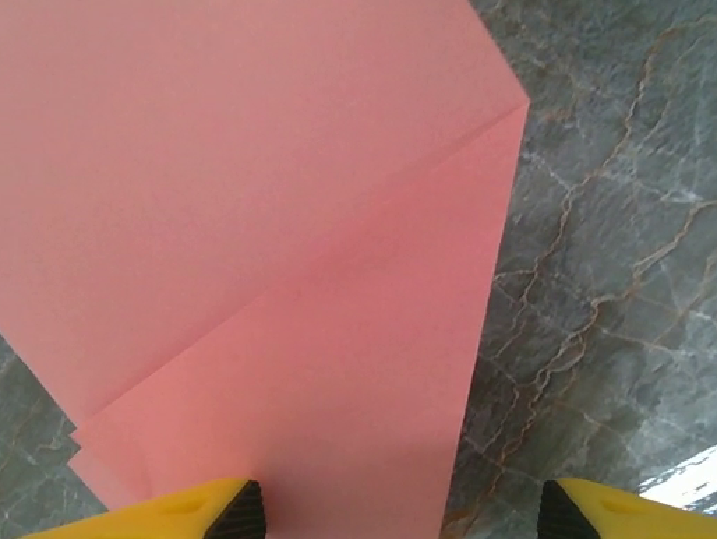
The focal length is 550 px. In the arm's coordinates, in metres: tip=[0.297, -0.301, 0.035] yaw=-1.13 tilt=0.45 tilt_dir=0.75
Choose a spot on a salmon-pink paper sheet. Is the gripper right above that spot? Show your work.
Salmon-pink paper sheet: at (235, 173)
Spot straight below the gripper: (416, 464)
Gap right in the image ~ -0.038 m
Gap up in the image ~ 0.062 m
Image right, in the arm's axes = (cos(yaw), sin(yaw)) = (cos(-1.13), sin(-1.13)) = (0.427, -0.904)
Image up, in the arm's axes = (-sin(yaw), cos(yaw)) = (0.904, 0.427)
Move = gap right * image right + gap up * image up = -0.038 * (0.427, -0.904) + 0.062 * (0.904, 0.427) = (0.040, 0.061) m
New position = tip + move = (0.297, -0.301) + (0.040, 0.061) = (0.337, -0.240) m
Length of the move = sqrt(0.040**2 + 0.061**2) = 0.073 m
Lined up (within 0.02 m)? 0.073 >= 0.02, so no
